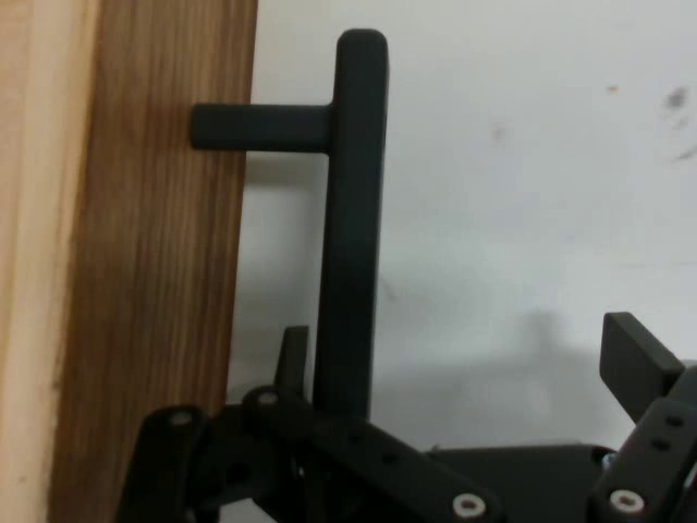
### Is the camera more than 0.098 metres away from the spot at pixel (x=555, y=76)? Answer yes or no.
Yes

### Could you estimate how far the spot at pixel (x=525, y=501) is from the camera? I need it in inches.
Maybe 4.1 inches.

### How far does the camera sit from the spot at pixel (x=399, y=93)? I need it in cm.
Approximately 24.3 centimetres.

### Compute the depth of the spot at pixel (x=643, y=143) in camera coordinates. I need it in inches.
I'd say 8.9 inches.

